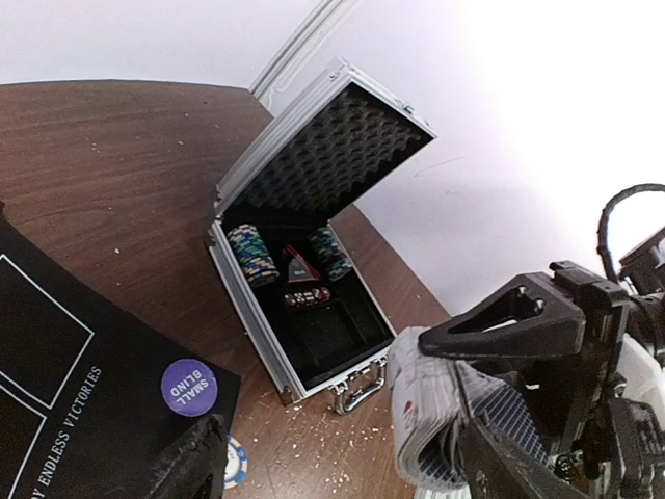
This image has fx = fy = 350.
If I'm looking through this camera, how far away is point x=352, y=311?
Answer:
It's roughly 46.1 centimetres from the lens.
If I'm looking through this camera, how far away is point x=180, y=299?
Answer:
It's roughly 30.4 centimetres from the lens.
If I'm looking through this camera, how far away is point x=391, y=296?
Answer:
It's roughly 60.2 centimetres from the lens.
